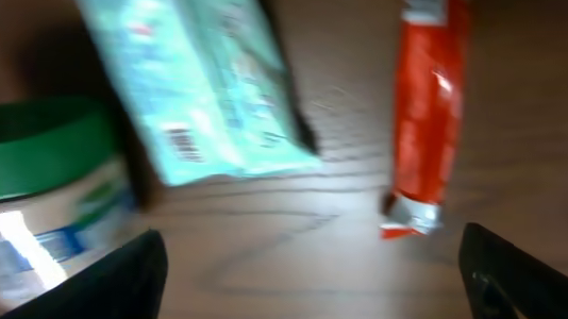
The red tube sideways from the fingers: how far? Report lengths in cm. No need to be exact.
5 centimetres to the right
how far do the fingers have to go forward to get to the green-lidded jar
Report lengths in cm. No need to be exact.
About 4 centimetres
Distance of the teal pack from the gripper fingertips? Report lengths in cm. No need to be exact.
About 9 centimetres
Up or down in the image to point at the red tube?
Up
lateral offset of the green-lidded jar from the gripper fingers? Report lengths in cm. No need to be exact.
11 centimetres to the left
